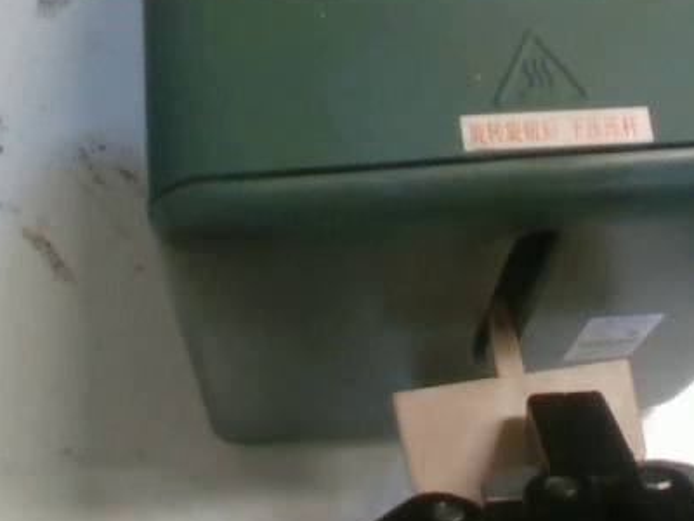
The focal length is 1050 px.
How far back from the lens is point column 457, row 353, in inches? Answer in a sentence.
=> Judging by eye, point column 457, row 353 is 9.1 inches from the camera.
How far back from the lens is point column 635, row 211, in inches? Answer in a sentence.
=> Judging by eye, point column 635, row 211 is 6.7 inches from the camera.
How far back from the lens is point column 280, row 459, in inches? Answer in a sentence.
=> Judging by eye, point column 280, row 459 is 11.9 inches from the camera.
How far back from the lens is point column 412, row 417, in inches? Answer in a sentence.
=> Judging by eye, point column 412, row 417 is 8.1 inches from the camera.
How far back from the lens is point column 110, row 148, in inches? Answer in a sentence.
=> Judging by eye, point column 110, row 148 is 13.4 inches from the camera.
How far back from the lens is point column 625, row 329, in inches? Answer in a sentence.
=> Judging by eye, point column 625, row 329 is 8.8 inches from the camera.
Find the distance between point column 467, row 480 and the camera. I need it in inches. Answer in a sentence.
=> Point column 467, row 480 sits 7.8 inches from the camera.
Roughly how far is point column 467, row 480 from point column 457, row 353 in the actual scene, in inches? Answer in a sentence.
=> The 3D distance between point column 467, row 480 and point column 457, row 353 comes to 1.5 inches.
